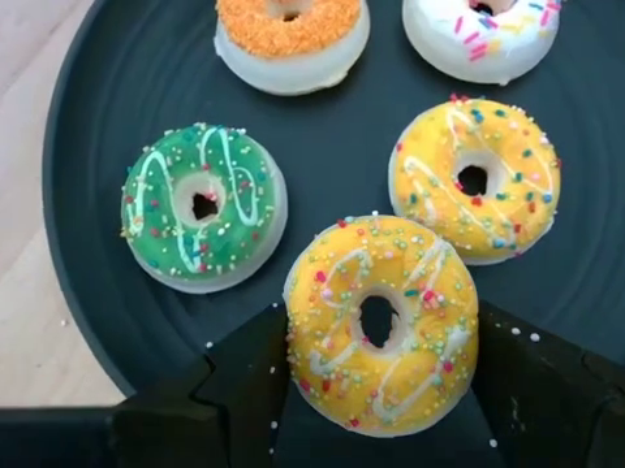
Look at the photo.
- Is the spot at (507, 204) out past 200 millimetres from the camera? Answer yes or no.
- no
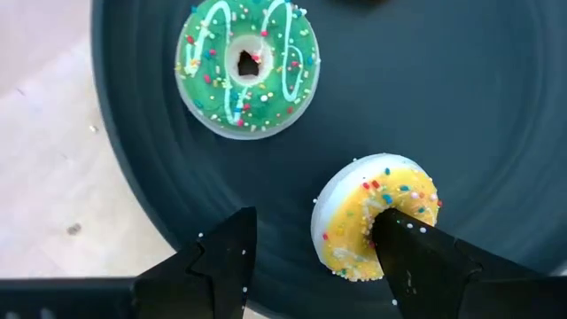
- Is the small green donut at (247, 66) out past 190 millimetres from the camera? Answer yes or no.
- no
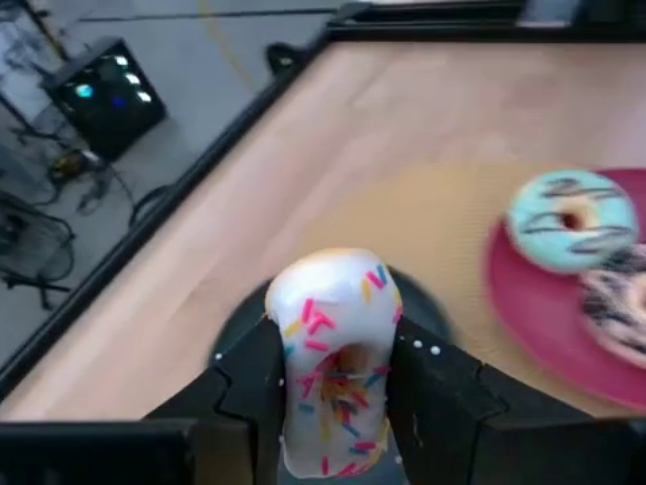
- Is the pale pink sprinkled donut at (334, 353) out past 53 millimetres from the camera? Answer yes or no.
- yes
